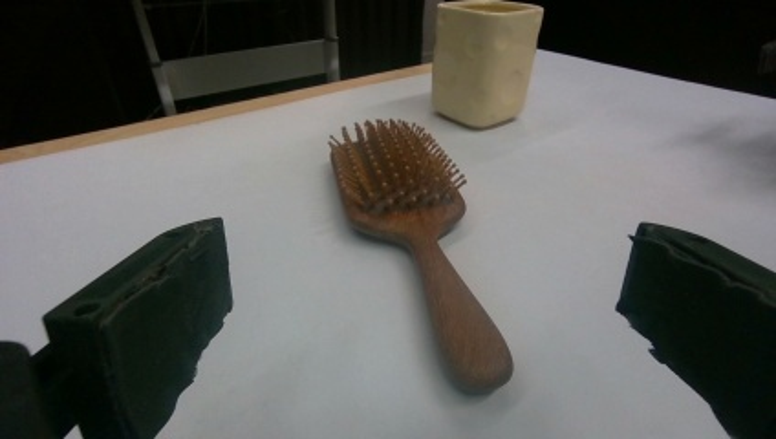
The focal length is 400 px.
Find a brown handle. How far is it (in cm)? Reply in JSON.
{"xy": [473, 344], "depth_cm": 17.3}
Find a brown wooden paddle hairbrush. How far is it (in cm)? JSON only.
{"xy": [399, 180], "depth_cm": 26.4}
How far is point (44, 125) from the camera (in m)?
1.533
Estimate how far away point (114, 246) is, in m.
0.253
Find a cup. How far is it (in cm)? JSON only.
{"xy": [485, 28], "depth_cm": 35.4}
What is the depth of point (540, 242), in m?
0.260
